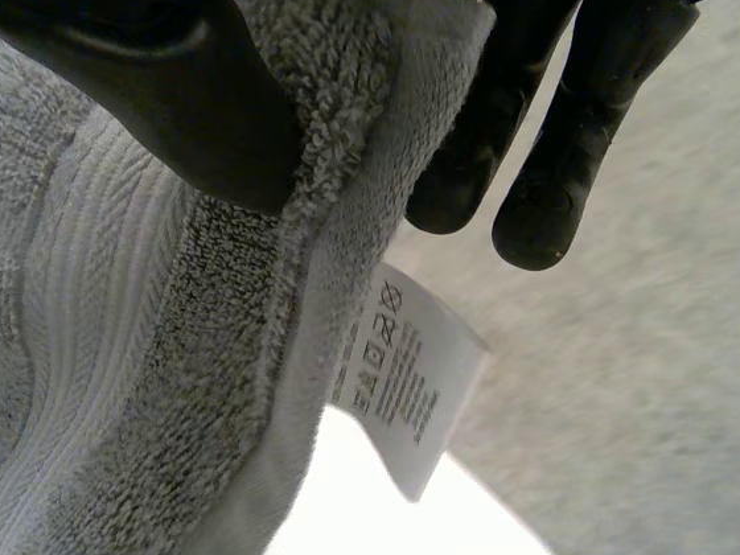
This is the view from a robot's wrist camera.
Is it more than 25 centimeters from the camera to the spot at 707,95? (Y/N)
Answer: Y.
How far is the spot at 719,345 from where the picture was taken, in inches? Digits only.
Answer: 23.3
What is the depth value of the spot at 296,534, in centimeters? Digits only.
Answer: 44.1
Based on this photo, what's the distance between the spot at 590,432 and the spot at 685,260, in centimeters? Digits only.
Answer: 23.6
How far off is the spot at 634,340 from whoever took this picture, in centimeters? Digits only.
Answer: 62.2
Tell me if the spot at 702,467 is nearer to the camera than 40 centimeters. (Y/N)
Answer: N.
